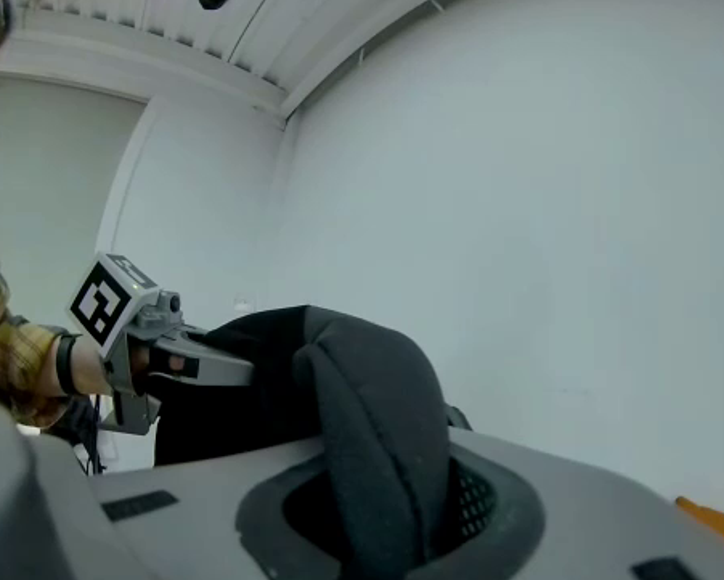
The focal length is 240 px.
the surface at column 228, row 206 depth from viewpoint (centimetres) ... 147.0
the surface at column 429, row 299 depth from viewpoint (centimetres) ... 67.0
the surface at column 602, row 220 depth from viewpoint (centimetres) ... 36.0
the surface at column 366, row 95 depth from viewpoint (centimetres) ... 109.7
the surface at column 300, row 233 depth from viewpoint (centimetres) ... 128.6
